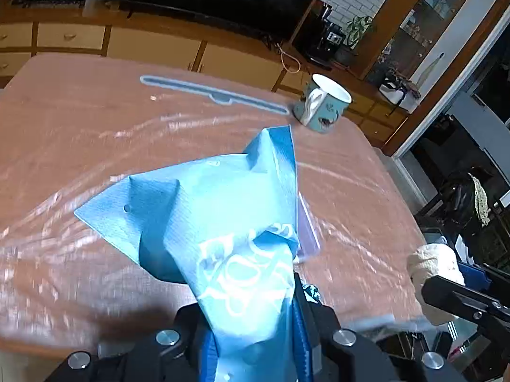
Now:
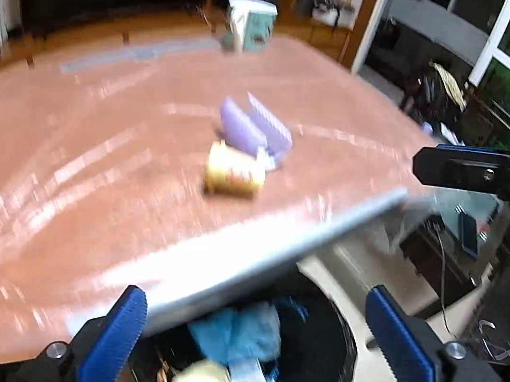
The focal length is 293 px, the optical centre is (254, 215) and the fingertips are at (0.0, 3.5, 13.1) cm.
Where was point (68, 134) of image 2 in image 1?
[132, 158]
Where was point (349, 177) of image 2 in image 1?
[354, 291]
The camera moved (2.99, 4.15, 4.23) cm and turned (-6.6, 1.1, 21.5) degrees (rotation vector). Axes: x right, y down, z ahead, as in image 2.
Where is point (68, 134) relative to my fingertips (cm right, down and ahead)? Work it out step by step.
Match in image 1: (132, 158)
Lens distortion: too large to triangulate
Depth ≈ 24.6 cm
Right of the camera ≈ -18.9 cm
Down from the camera ≈ -8.3 cm
Offset = (right, down, depth) - fingertips = (-18.9, -8.3, 24.6) - (0.0, 3.5, 13.1) = (-18.9, -11.8, 11.5) cm
Between the fingers? no
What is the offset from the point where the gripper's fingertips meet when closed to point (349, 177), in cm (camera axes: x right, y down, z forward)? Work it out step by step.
Match in image 1: (354, 291)
Lens distortion: too large to triangulate
Depth ≈ 28.4 cm
Right of the camera ≈ 9.6 cm
Down from the camera ≈ -3.9 cm
Offset = (right, down, depth) - fingertips = (9.6, -3.9, 28.4) - (0.0, 3.5, 13.1) = (9.6, -7.4, 15.3) cm
Between the fingers? no
